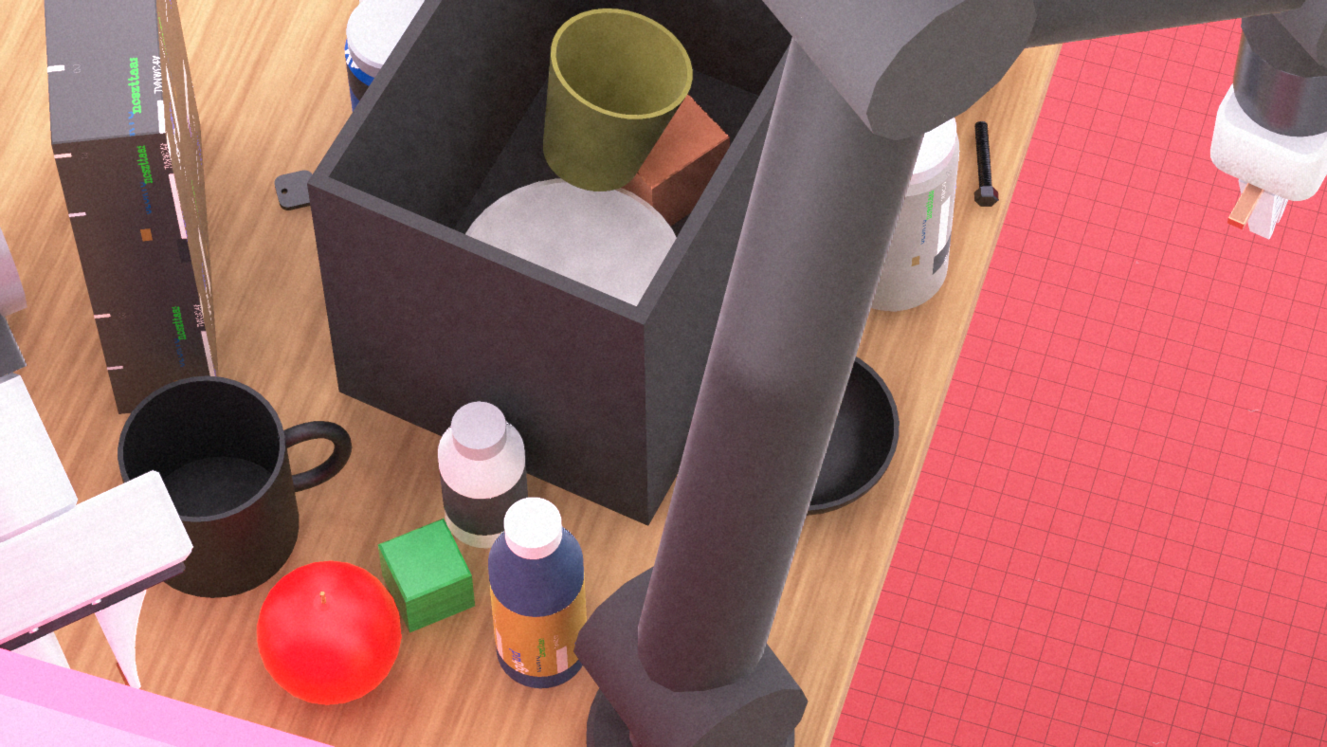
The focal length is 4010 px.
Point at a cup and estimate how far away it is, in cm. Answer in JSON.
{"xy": [610, 96], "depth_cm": 232.6}
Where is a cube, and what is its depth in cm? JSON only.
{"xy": [427, 574], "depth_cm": 221.3}
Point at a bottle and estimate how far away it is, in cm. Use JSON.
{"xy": [481, 473], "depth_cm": 220.2}
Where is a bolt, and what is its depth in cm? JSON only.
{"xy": [984, 168], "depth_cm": 238.3}
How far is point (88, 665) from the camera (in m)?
2.231
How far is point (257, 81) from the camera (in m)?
2.430
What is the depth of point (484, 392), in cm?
223.2
